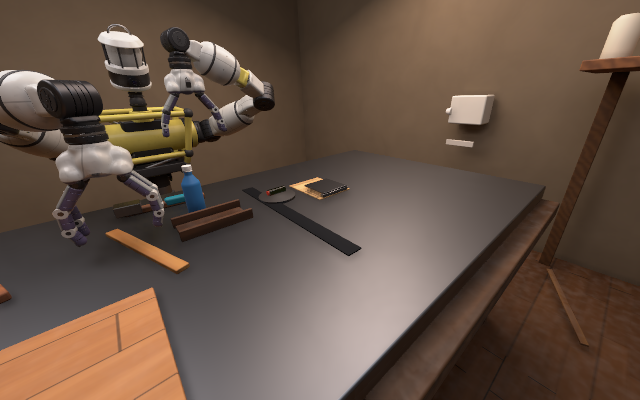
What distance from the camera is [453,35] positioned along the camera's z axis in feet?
6.194

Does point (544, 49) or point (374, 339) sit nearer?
point (374, 339)

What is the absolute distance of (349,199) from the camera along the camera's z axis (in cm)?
97.9

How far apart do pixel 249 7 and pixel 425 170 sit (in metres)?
2.776

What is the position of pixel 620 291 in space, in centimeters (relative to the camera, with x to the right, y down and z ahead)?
(180.4, 54.9, 147.8)

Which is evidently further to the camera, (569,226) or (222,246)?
(569,226)

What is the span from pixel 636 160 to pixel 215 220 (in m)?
2.215

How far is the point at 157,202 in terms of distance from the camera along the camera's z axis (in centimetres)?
71.0

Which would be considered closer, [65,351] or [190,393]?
[190,393]

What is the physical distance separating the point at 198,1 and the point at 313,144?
1.968 meters

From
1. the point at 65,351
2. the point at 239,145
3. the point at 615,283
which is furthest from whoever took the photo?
the point at 239,145

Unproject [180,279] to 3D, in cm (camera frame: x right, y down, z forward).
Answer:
(-32.8, 18.7, 57.9)

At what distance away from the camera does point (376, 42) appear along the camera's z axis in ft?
7.837

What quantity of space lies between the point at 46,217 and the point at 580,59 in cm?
411.4

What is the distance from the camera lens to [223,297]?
0.523 m

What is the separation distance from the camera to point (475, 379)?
1.059 metres

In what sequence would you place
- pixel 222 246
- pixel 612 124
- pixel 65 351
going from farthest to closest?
pixel 612 124 → pixel 222 246 → pixel 65 351

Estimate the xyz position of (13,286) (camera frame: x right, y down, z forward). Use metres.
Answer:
(-0.718, 0.203, 0.576)

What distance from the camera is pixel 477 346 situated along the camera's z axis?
119.4 centimetres

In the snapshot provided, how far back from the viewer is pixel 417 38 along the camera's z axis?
2093 mm

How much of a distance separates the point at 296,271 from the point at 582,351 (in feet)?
4.935

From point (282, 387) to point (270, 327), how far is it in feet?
0.352

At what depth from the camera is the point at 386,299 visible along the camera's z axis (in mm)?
503
